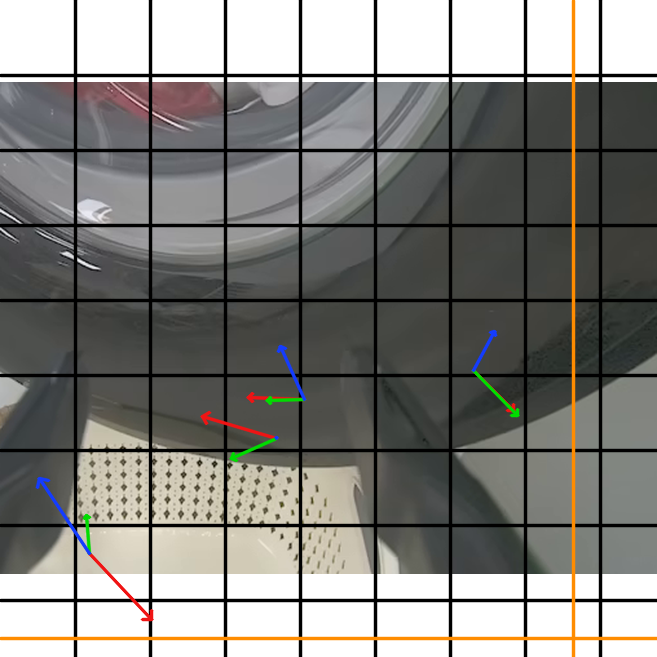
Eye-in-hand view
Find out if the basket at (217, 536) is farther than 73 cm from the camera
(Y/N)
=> N
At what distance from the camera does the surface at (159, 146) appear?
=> ~39.3 cm
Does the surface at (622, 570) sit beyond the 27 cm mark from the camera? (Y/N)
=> Y
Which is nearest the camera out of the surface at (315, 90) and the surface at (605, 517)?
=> The surface at (315, 90)
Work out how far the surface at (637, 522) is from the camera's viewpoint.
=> ~66.3 cm
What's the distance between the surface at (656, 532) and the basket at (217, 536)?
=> ~41.9 cm
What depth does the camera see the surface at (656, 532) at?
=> ~65.9 cm
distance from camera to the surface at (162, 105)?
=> ~41.0 cm
